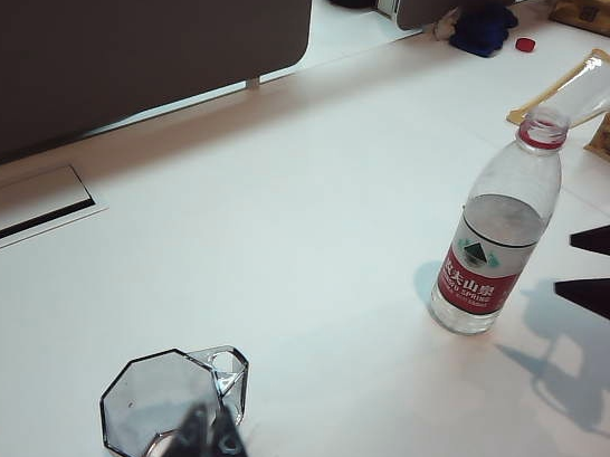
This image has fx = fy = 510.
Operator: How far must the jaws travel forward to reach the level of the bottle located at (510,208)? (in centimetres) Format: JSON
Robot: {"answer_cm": 28.0}
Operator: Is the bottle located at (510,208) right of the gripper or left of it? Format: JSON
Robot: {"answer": "right"}
